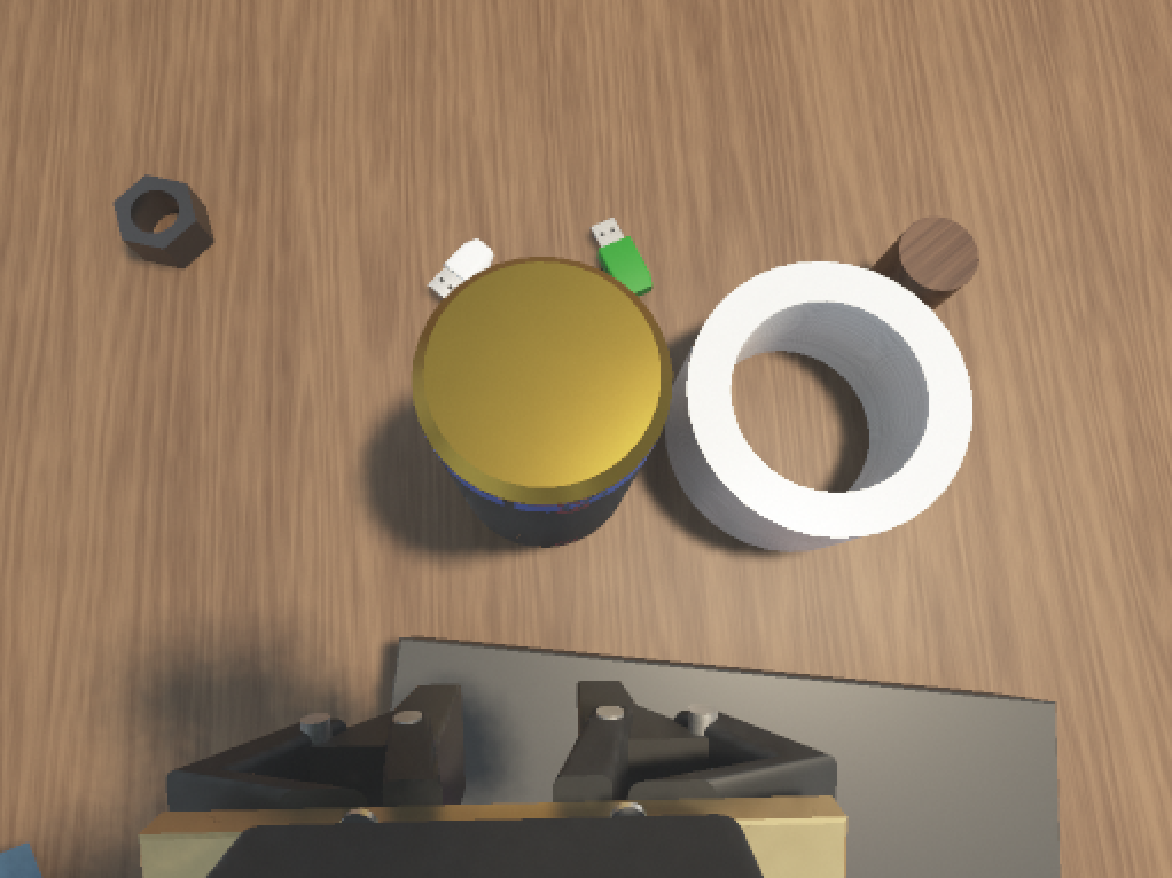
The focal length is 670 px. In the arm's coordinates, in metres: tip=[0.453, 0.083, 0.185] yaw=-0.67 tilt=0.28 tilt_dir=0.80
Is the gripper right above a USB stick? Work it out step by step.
USB stick: at (462, 267)
Spot straight below the gripper: (532, 686)
Gap right in the picture ≈ -0.030 m
Gap up in the picture ≈ 0.181 m
Picture right, in the arm's axes = (cos(yaw), sin(yaw)) = (cos(-0.67), sin(-0.67)) = (0.784, -0.621)
Picture up, in the arm's axes = (-sin(yaw), cos(yaw)) = (0.621, 0.784)
Move = gap right · picture right + gap up · picture up = -0.030 · (0.784, -0.621) + 0.181 · (0.621, 0.784) = (0.089, 0.161) m
New position = tip + move = (0.453, 0.083) + (0.089, 0.161) = (0.542, 0.244) m
Length of the move = √(0.089² + 0.161²) = 0.184 m
Lined up (within 0.02 m)? 0.184 ≥ 0.02, so no
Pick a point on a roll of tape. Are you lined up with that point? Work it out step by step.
Roll of tape: at (874, 363)
Spot straight below the gripper: (532, 686)
Gap right in the picture ≈ 0.145 m
Gap up in the picture ≈ 0.128 m
Picture right, in the arm's axes = (cos(yaw), sin(yaw)) = (cos(-0.67), sin(-0.67)) = (0.784, -0.621)
Picture up, in the arm's axes = (-sin(yaw), cos(yaw)) = (0.621, 0.784)
Move = gap right · picture right + gap up · picture up = 0.145 · (0.784, -0.621) + 0.128 · (0.621, 0.784) = (0.193, 0.010) m
New position = tip + move = (0.453, 0.083) + (0.193, 0.010) = (0.646, 0.093) m
Length of the move = √(0.193² + 0.010²) = 0.193 m
Lined up (within 0.02 m)? 0.193 ≥ 0.02, so no
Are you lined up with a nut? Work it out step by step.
Nut: at (152, 209)
Spot straight below the gripper: (532, 686)
Gap right in the picture ≈ -0.169 m
Gap up in the picture ≈ 0.210 m
Picture right, in the arm's axes = (cos(yaw), sin(yaw)) = (cos(-0.67), sin(-0.67)) = (0.784, -0.621)
Picture up, in the arm's axes = (-sin(yaw), cos(yaw)) = (0.621, 0.784)
Move = gap right · picture right + gap up · picture up = -0.169 · (0.784, -0.621) + 0.210 · (0.621, 0.784) = (-0.002, 0.270) m
New position = tip + move = (0.453, 0.083) + (-0.002, 0.270) = (0.451, 0.353) m
Length of the move = √((-0.002)² + 0.270²) = 0.270 m
Lined up (within 0.02 m)? 0.270 ≥ 0.02, so no
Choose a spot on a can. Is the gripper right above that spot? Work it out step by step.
Can: at (542, 395)
Spot straight below the gripper: (532, 686)
Gap right in the picture ≈ 0.006 m
Gap up in the picture ≈ 0.085 m
Picture right, in the arm's axes = (cos(yaw), sin(yaw)) = (cos(-0.67), sin(-0.67)) = (0.784, -0.621)
Picture up, in the arm's axes = (-sin(yaw), cos(yaw)) = (0.621, 0.784)
Move = gap right · picture right + gap up · picture up = 0.006 · (0.784, -0.621) + 0.085 · (0.621, 0.784) = (0.057, 0.063) m
New position = tip + move = (0.453, 0.083) + (0.057, 0.063) = (0.510, 0.146) m
Length of the move = √(0.057² + 0.063²) = 0.085 m
Lined up (within 0.02 m)? 0.085 ≥ 0.02, so no
